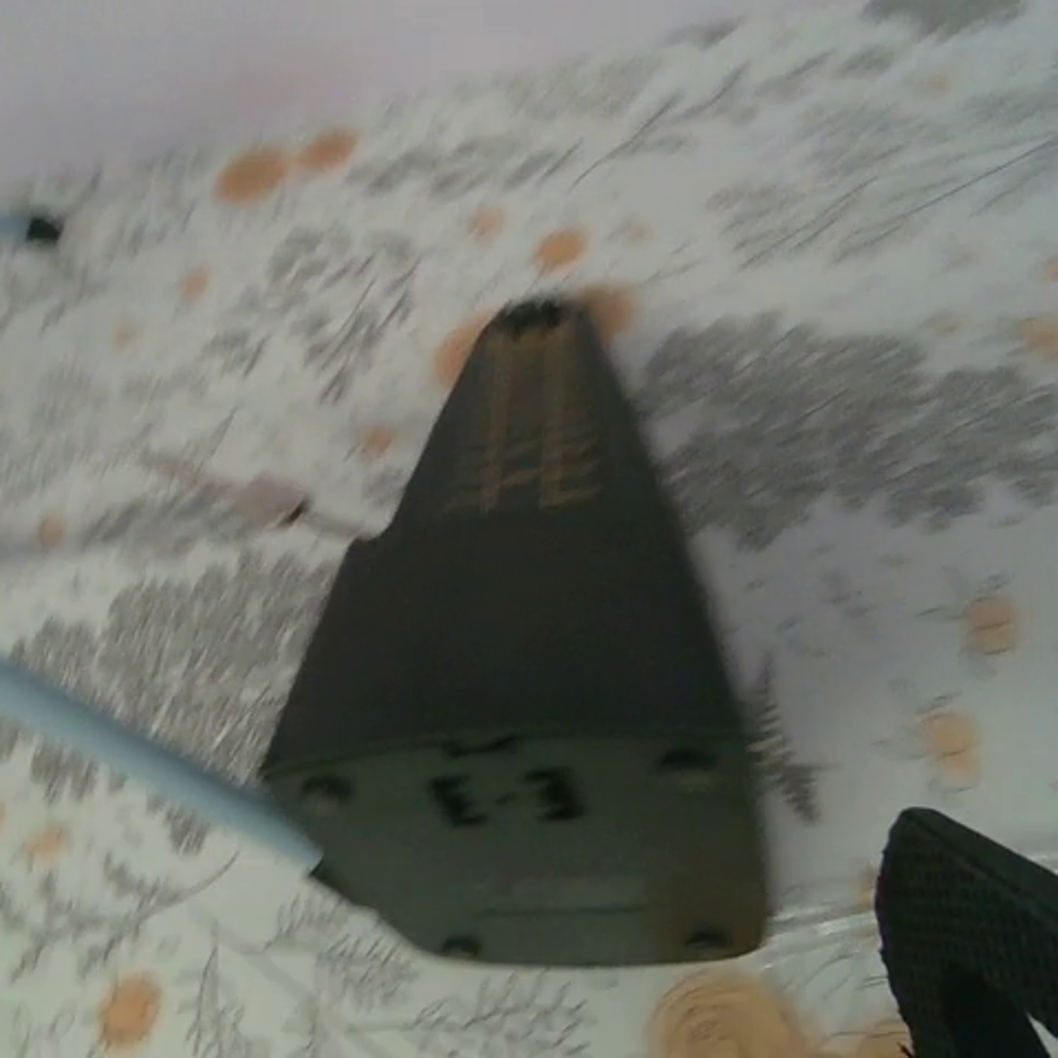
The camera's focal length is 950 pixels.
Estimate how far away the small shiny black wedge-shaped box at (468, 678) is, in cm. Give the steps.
True span ≈ 8.6 cm
Endpoints: (274, 738), (706, 605)
Apparent span = √((706 − 274)² + (738 − 605)²) = 452 px
Depth = focal length × true span ÷ apparent span = 950 × 8.6 ÷ 452 = 18.1 cm
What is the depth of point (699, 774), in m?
0.162
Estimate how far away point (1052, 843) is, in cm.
22.6
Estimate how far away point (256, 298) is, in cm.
41.6
